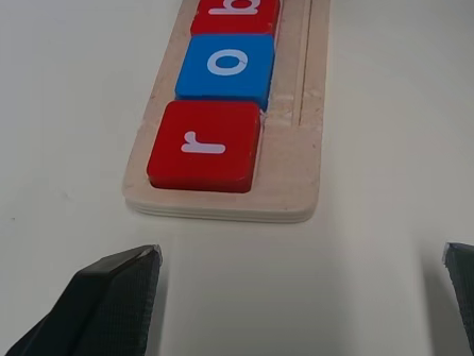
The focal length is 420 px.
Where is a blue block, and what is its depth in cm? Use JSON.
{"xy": [225, 67], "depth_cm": 14.4}
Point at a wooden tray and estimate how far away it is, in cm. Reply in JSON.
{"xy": [283, 195], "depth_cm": 12.2}
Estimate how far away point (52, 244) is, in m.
0.13
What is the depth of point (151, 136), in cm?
13.6
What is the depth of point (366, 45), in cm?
16.0
